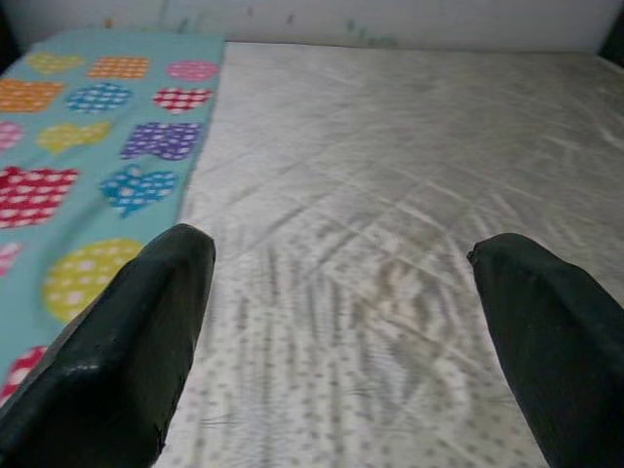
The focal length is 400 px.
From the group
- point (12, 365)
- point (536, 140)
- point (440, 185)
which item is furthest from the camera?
point (536, 140)

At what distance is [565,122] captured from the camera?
0.954m

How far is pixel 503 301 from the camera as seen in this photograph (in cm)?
8.9

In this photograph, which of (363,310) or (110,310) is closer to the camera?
(110,310)

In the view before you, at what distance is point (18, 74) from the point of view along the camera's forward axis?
902 mm

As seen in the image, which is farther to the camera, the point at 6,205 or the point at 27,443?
the point at 6,205

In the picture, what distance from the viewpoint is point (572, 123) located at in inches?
37.68

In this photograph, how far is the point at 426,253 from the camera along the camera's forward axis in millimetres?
584

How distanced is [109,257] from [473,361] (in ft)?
1.579

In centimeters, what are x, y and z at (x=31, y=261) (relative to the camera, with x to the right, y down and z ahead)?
(-36.7, 4.4, 51.3)

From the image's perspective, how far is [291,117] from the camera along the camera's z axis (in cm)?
87.1

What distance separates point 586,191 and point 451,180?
0.258 metres

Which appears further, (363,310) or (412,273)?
(412,273)

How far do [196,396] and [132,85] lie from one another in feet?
2.552

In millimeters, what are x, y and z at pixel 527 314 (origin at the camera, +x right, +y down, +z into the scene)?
(43, 17, 79)

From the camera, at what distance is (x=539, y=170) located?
0.784 m

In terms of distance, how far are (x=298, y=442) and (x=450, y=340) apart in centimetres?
21.6

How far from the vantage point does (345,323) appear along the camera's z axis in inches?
19.15

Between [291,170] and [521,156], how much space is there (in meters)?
0.484

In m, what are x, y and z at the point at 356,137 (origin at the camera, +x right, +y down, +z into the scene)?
(0.090, -0.187, 0.820)

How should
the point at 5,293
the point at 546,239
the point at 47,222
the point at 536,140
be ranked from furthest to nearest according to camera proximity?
the point at 536,140 > the point at 546,239 > the point at 47,222 > the point at 5,293

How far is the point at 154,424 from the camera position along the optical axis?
0.221 feet

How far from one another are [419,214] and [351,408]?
346mm
